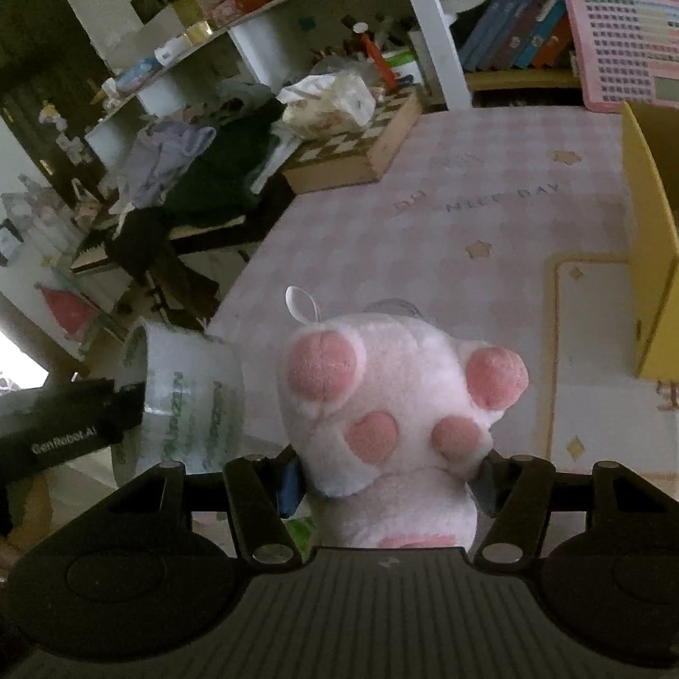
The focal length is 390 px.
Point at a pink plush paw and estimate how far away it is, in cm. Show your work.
Location: (395, 397)
Edges: (280, 410), (488, 452)
Size in pixels = √((488 − 280)² + (452 − 410)²) = 212 px
Actual size ≈ 5.8 cm
Depth = focal length × actual size ÷ size in pixels = 390 × 5.8 ÷ 212 = 10.7 cm
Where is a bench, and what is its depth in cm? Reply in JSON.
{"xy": [453, 220], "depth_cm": 39.8}
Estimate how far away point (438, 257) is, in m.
0.371
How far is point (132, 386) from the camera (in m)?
0.172
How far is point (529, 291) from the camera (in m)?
0.312
